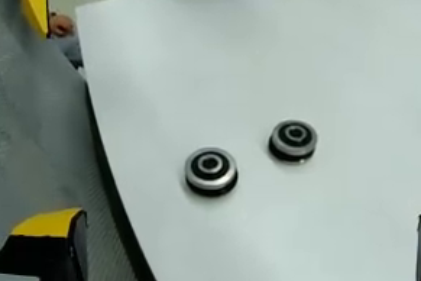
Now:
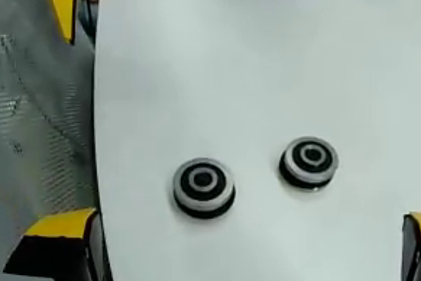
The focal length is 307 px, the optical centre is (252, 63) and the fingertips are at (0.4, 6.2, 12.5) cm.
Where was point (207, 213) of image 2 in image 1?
[217, 191]
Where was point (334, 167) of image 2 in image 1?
[315, 140]
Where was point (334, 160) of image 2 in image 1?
[314, 135]
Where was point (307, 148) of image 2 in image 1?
[290, 128]
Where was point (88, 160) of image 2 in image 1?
[92, 162]
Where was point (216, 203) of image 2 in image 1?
[223, 182]
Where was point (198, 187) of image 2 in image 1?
[207, 170]
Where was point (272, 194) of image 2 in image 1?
[267, 169]
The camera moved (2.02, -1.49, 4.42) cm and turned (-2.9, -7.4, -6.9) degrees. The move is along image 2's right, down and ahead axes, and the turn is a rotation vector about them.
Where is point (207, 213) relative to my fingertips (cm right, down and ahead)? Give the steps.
Same point in image 1: (217, 191)
Lens distortion: too large to triangulate
Estimated depth ≈ 18.1 cm
Right of the camera ≈ -2.9 cm
Down from the camera ≈ 9.8 cm
Offset = (right, down, depth) − fingertips = (-2.9, 9.8, 18.1) − (0.4, 6.2, 12.5) = (-3.3, 3.6, 5.6) cm
Between the fingers? no
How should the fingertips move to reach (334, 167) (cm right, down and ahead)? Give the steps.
Same point in image 1: (315, 140)
Lens distortion: too large to triangulate
Estimated depth ≈ 21.1 cm
Right of the camera ≈ 6.1 cm
Down from the camera ≈ 7.7 cm
Offset = (right, down, depth) − fingertips = (6.1, 7.7, 21.1) − (0.4, 6.2, 12.5) = (5.7, 1.5, 8.6) cm
Between the fingers? no
